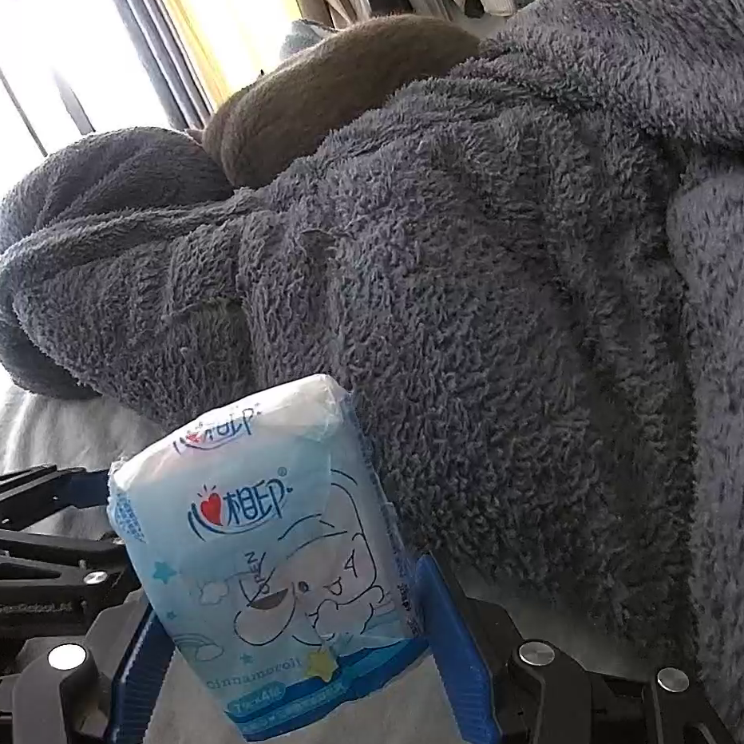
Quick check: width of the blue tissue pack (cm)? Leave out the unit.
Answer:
5.3
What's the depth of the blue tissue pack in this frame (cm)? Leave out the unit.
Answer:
9.6
